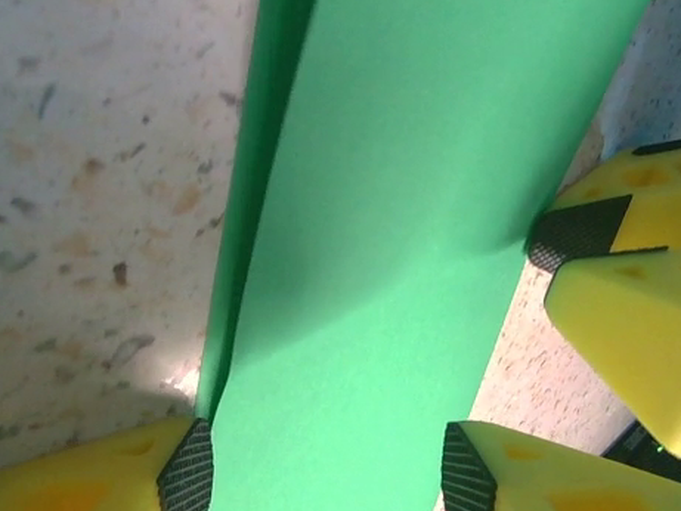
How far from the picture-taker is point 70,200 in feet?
0.203

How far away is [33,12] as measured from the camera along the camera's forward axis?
5.1 centimetres

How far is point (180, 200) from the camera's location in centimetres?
7.2

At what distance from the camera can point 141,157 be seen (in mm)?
65

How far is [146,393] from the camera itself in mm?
83

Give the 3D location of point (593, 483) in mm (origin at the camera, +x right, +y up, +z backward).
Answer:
(30, -27, -71)

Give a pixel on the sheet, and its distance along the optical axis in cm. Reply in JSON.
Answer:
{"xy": [437, 176], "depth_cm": 10.6}

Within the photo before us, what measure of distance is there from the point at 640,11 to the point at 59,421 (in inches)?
5.65

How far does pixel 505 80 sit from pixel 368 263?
0.138ft

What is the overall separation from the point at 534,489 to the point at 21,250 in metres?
0.064

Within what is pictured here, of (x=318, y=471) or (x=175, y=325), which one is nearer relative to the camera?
(x=175, y=325)

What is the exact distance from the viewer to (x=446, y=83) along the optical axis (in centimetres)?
9.5

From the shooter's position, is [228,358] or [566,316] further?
[566,316]

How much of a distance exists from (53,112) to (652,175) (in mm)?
142

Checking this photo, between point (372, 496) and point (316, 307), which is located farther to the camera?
point (372, 496)

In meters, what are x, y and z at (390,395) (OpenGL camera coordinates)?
(0.012, -0.032, -0.135)

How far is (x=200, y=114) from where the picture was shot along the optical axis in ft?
0.223

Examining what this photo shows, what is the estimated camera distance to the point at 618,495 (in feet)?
0.227
